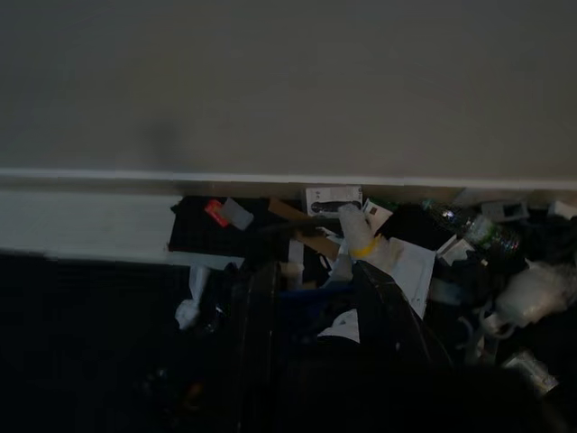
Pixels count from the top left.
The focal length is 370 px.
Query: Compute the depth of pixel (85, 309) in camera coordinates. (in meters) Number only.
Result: 0.667
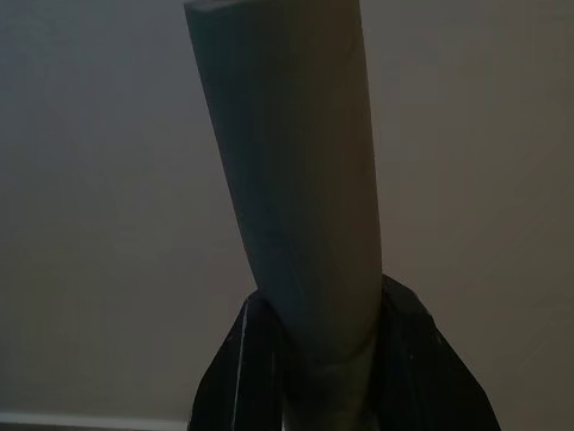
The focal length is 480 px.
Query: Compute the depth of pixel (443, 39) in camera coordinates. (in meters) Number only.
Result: 0.388
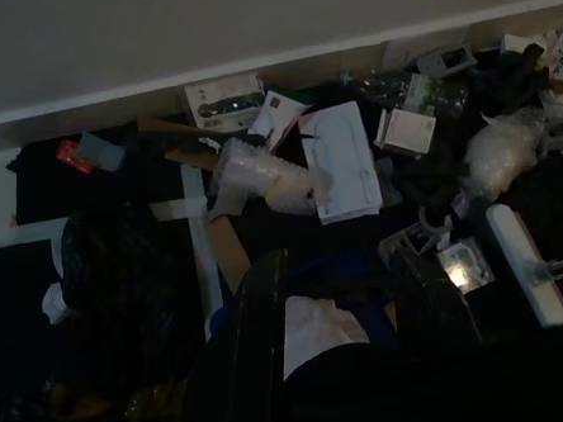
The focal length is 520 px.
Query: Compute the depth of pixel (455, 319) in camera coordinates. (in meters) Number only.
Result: 0.107
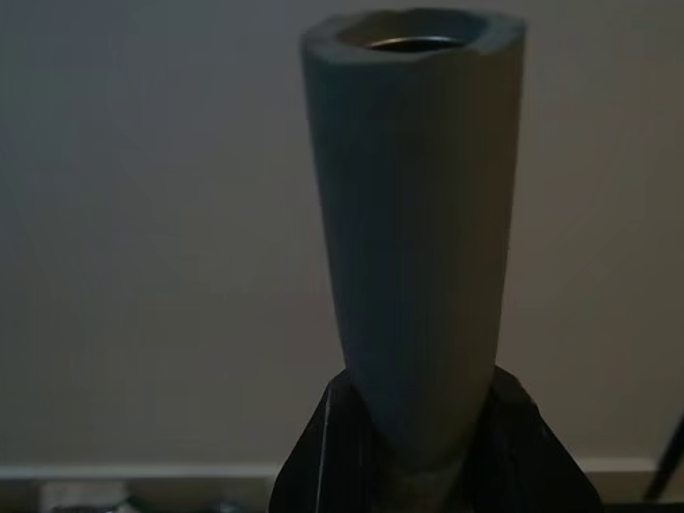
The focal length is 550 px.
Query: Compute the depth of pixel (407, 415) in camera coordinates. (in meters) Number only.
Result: 0.075
